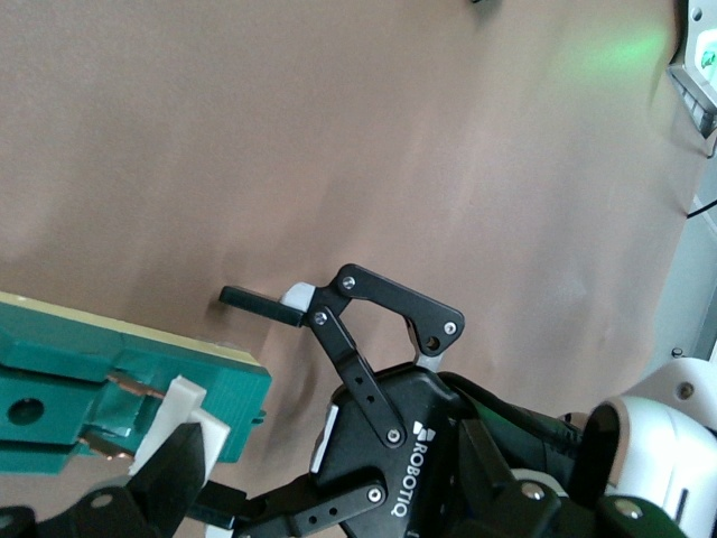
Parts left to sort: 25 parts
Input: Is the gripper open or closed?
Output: The gripper is open.
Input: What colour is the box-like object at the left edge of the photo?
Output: It is teal green.
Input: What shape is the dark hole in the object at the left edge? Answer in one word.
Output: Round
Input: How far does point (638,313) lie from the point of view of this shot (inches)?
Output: ~20.9 inches
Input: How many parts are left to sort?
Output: 25 parts
